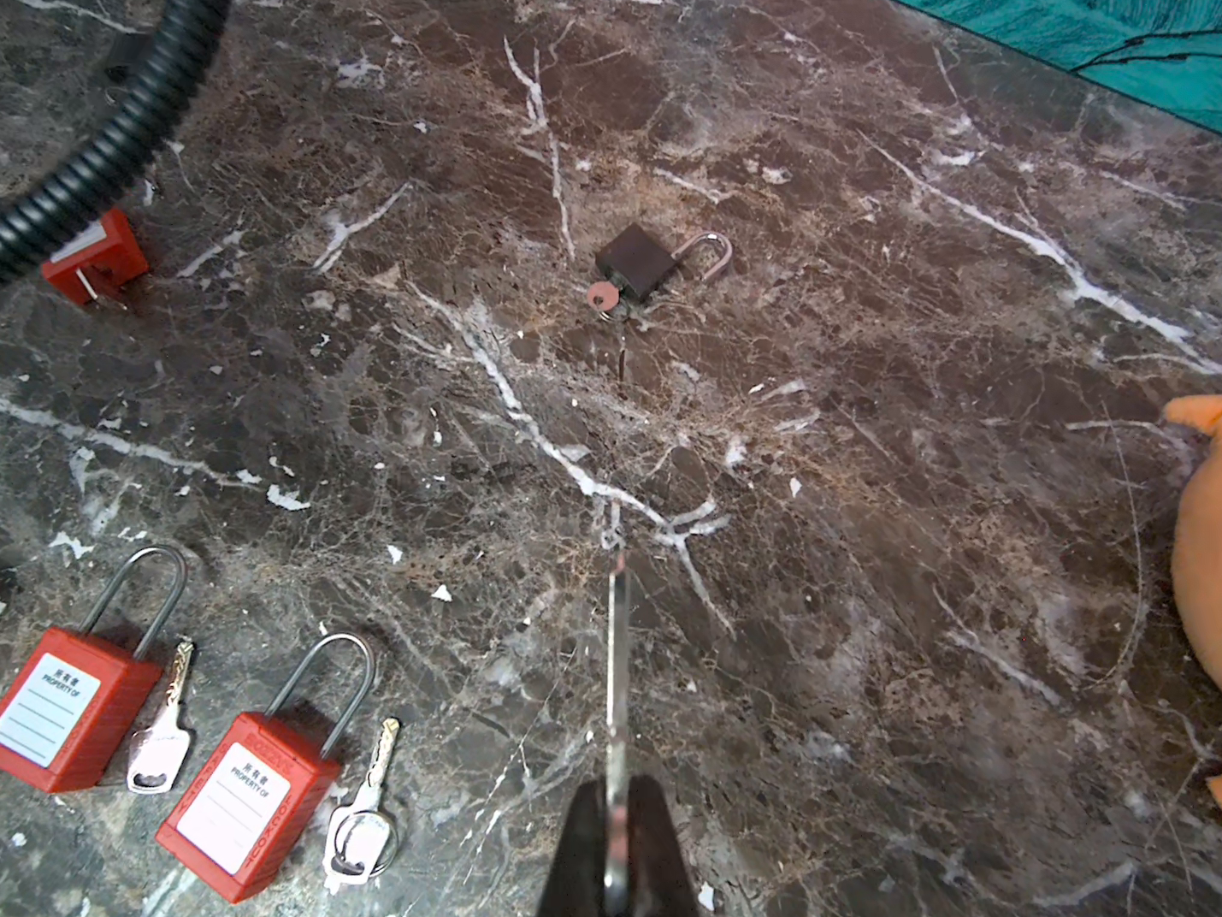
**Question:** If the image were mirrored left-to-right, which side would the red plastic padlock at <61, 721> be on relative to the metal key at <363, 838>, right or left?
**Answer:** right

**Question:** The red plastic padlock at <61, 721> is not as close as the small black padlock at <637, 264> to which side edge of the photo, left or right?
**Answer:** right

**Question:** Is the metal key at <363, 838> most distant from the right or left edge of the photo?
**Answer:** right

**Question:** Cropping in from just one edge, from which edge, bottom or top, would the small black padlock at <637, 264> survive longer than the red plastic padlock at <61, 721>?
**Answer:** bottom

